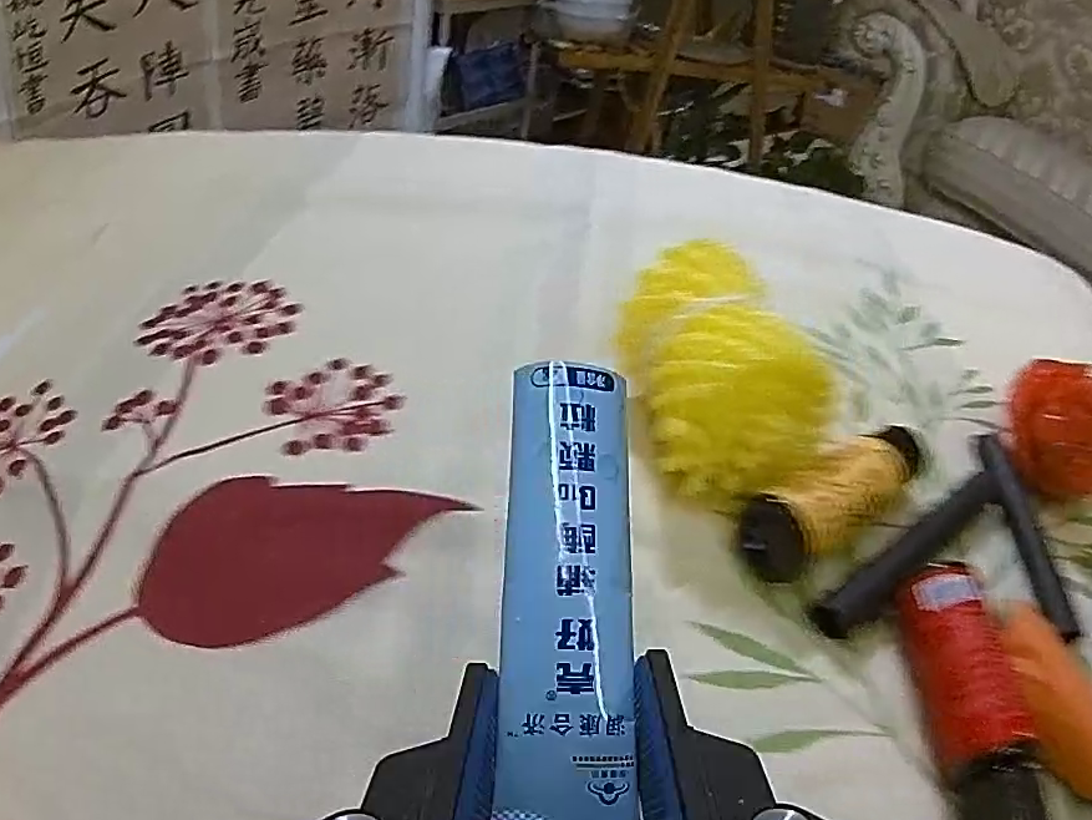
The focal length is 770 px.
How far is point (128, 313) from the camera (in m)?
0.240
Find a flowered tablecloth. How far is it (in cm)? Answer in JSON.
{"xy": [57, 558], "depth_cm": 16.4}
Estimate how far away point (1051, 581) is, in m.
0.194
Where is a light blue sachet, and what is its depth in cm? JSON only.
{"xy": [564, 583], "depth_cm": 11.3}
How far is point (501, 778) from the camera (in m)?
0.106
